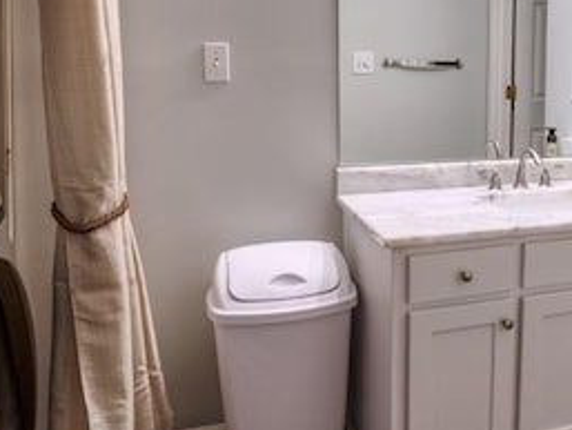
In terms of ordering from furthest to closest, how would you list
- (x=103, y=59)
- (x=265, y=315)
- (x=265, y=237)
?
1. (x=265, y=237)
2. (x=265, y=315)
3. (x=103, y=59)

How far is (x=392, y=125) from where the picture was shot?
2.10 meters

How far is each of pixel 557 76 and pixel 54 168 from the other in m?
1.68

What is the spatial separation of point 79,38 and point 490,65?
134 cm

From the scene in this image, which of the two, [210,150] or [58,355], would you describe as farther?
[210,150]

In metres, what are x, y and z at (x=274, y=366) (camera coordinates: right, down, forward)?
(-0.01, 0.41, 1.85)

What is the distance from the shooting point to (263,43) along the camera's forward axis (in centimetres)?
199

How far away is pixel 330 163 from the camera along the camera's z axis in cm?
210

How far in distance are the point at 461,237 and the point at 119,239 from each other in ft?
2.69

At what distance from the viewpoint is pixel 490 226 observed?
63.9 inches

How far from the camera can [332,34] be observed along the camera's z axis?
6.60 ft

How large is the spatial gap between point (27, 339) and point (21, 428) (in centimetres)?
20

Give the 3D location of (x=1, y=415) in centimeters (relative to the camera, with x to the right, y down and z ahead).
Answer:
(-60, 43, 163)

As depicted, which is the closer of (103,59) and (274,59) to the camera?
(103,59)

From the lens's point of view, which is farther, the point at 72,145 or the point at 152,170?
the point at 152,170

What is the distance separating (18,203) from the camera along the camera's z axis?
1946 millimetres

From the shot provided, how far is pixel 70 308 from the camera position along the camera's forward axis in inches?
65.3

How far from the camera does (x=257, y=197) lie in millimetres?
2087

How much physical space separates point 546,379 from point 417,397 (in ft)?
1.29

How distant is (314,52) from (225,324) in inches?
34.0

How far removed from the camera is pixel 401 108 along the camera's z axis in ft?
6.89

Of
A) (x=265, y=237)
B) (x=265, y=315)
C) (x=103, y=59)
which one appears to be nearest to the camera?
(x=103, y=59)

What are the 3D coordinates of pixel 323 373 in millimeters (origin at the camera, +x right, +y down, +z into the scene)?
(124, 445, 1882)
